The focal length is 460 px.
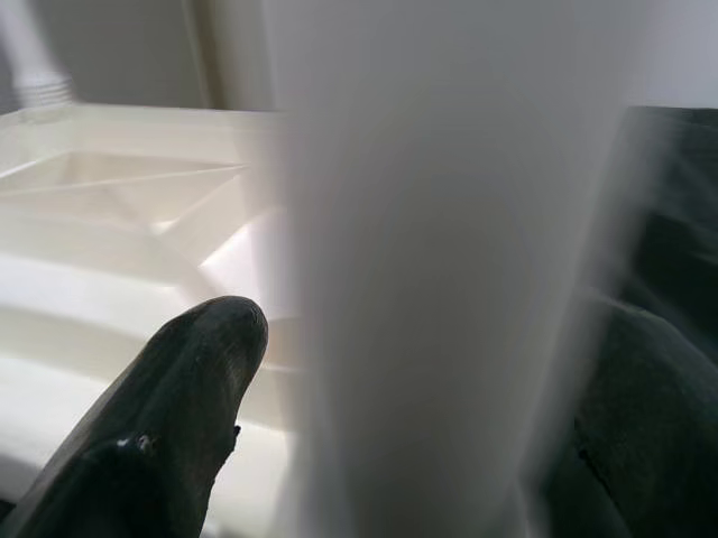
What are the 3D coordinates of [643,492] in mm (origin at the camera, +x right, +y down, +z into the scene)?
(44, 36, 70)

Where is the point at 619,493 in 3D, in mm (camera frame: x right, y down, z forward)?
(43, 38, 75)

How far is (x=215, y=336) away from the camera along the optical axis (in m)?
0.076

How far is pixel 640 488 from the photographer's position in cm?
7.1

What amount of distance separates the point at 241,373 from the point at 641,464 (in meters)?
0.068

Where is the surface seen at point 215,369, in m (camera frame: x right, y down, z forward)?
(-0.023, 0.017, 0.073)

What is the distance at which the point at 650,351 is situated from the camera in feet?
0.228

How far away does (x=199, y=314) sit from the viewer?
0.084 metres

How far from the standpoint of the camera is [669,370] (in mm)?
67

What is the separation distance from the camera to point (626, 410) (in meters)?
0.073

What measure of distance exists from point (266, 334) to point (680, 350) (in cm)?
7.3

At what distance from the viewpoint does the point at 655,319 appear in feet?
0.250

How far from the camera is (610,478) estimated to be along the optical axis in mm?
76

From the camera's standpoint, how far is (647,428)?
0.230 feet
